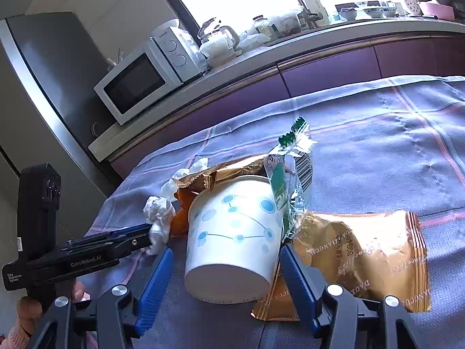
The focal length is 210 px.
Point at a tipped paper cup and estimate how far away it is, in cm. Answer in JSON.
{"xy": [233, 234], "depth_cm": 11.4}
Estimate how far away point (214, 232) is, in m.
0.120
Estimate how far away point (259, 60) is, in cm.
48.6
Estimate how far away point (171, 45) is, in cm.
61.7
